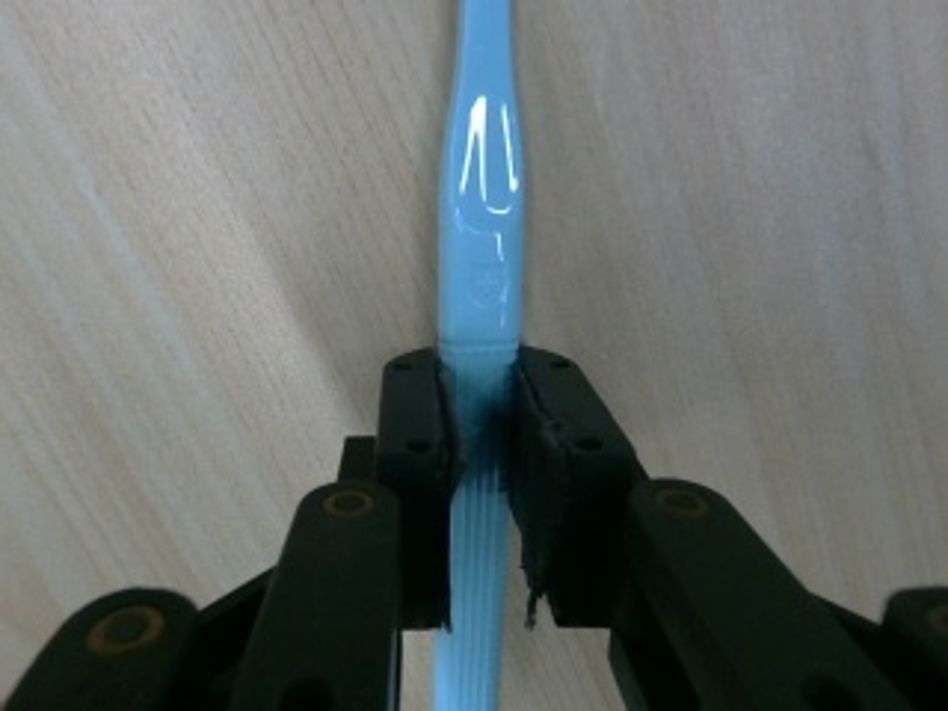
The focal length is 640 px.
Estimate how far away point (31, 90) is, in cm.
9.0
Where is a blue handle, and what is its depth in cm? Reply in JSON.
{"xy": [481, 297], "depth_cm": 8.6}
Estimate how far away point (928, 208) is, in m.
0.098
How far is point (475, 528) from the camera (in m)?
0.093
